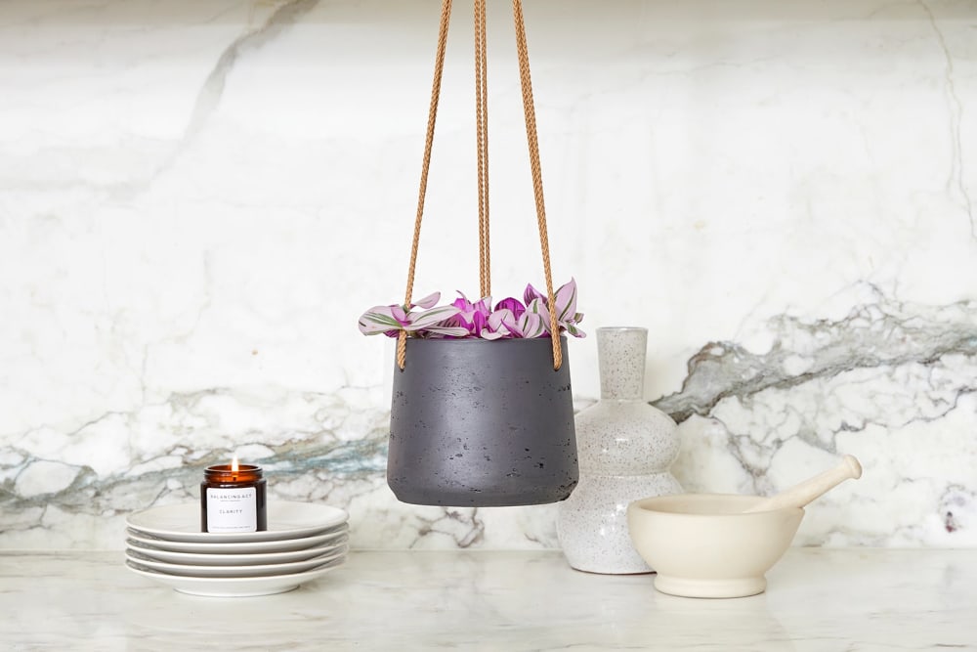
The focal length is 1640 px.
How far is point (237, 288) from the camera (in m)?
1.77
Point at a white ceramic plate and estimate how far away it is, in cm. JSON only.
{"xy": [238, 557], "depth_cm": 153.4}
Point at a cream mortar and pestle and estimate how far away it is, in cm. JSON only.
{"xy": [723, 536], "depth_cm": 150.9}
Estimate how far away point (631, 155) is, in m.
1.77
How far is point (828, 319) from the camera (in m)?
1.77
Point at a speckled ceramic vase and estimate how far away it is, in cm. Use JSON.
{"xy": [615, 460], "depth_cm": 163.4}
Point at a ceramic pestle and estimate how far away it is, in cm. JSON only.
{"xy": [811, 487], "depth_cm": 154.4}
